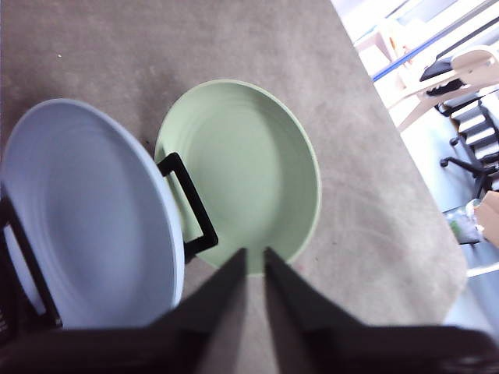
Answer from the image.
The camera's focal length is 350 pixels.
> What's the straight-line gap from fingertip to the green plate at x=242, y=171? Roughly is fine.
approx. 24 cm
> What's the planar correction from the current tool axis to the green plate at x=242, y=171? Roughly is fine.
1 cm to the left / 4 cm down
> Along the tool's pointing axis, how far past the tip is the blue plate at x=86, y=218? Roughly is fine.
approx. 15 cm
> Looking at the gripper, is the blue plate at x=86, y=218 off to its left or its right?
left
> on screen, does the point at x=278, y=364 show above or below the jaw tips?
below
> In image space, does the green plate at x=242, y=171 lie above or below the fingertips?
above
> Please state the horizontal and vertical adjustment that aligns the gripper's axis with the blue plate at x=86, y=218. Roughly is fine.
14 cm to the left / 6 cm down
